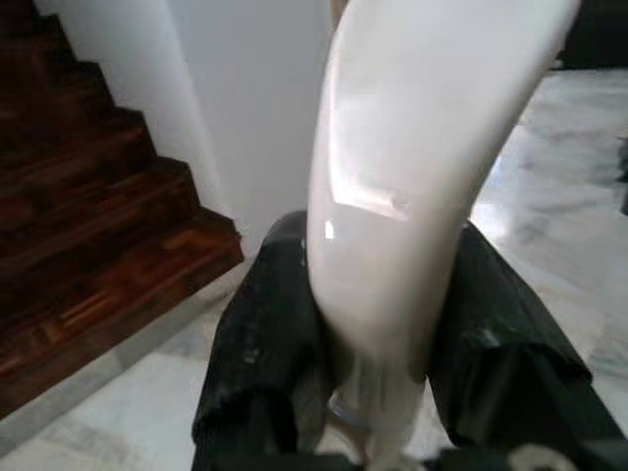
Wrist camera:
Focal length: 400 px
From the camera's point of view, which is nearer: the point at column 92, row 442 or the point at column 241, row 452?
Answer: the point at column 241, row 452
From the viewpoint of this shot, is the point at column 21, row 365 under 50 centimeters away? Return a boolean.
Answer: false
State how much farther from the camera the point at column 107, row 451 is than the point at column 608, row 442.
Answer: approx. 82 centimeters
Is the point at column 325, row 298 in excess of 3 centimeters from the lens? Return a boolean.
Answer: true
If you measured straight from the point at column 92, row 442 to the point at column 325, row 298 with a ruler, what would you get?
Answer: approx. 112 centimeters
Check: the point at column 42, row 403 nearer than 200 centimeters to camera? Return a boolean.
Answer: true
